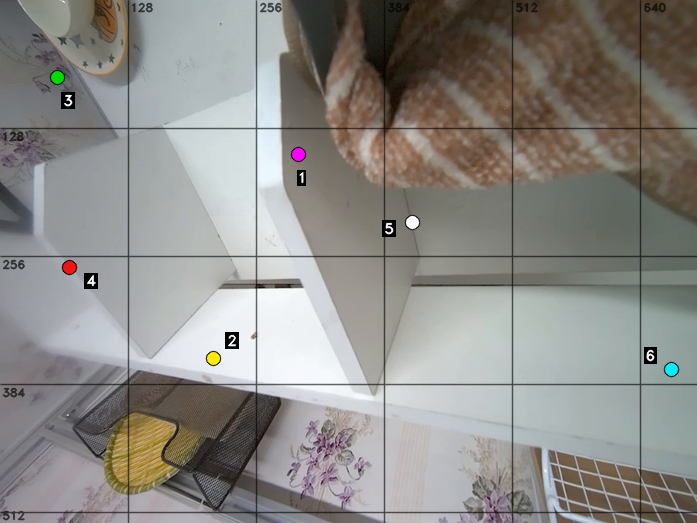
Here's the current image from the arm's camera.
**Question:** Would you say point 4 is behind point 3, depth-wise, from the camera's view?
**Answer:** nope

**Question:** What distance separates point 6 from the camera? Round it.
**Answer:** roughly 11 cm

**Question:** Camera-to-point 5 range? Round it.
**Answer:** roughly 21 cm

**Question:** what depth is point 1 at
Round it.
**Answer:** roughly 10 cm

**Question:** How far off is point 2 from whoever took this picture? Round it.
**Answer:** roughly 21 cm

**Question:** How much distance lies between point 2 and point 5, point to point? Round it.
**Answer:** roughly 17 cm

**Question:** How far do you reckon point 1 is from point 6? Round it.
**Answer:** roughly 16 cm

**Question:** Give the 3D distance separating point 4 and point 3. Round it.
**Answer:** roughly 70 cm

